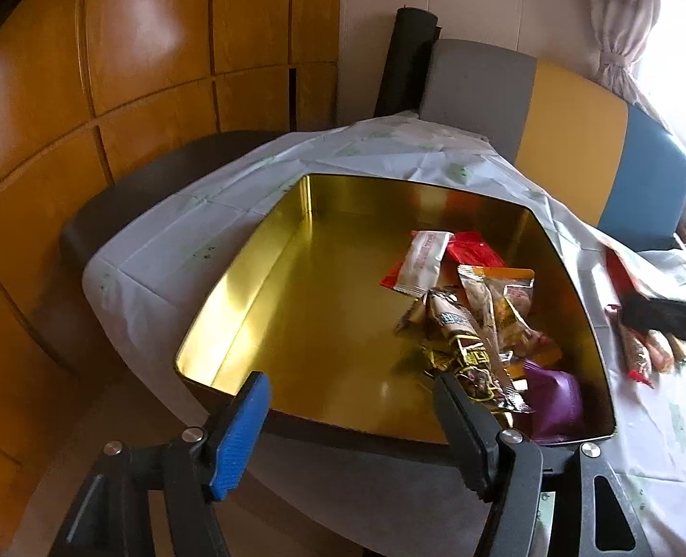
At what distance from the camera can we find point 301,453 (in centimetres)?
16.2

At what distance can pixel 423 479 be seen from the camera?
0.14 m

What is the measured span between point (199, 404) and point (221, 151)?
1.868ft

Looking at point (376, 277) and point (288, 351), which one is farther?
point (376, 277)

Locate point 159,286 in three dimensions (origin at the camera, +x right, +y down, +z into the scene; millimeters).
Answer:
(-187, 6, 258)

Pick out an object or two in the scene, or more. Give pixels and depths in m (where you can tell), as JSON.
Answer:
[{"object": "dark roll", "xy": [406, 60], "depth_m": 0.889}, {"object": "curtain", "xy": [626, 27]}, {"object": "gold tin box", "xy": [239, 309], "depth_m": 0.223}, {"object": "white tablecloth", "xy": [172, 232], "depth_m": 0.327}]

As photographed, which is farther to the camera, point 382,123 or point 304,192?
point 382,123

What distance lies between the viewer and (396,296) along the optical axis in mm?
254

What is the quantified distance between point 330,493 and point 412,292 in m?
0.17

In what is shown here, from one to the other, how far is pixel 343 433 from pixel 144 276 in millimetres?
270

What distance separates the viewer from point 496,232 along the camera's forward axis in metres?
0.33

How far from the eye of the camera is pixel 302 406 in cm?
18.1

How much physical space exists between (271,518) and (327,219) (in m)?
0.71

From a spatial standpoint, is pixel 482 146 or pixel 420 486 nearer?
pixel 420 486

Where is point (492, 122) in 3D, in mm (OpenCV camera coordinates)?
(503, -547, 808)

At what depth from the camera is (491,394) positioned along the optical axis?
0.478ft

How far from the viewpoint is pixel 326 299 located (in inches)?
9.92

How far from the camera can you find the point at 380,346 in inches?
8.54
